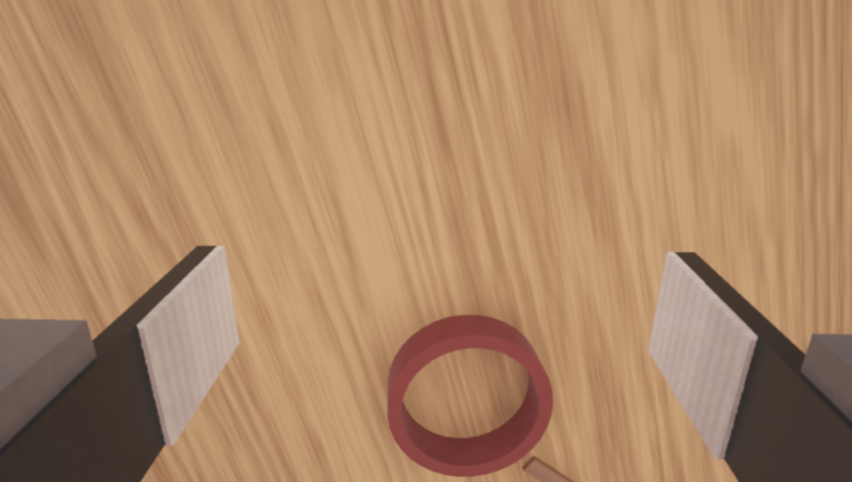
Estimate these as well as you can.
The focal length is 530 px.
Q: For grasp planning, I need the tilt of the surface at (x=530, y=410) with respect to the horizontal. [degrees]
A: 90°
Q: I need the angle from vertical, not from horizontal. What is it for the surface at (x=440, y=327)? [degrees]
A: 0°
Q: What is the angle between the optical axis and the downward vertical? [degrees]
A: 19°
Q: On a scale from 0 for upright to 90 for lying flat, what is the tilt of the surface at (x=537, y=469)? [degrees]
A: 89°
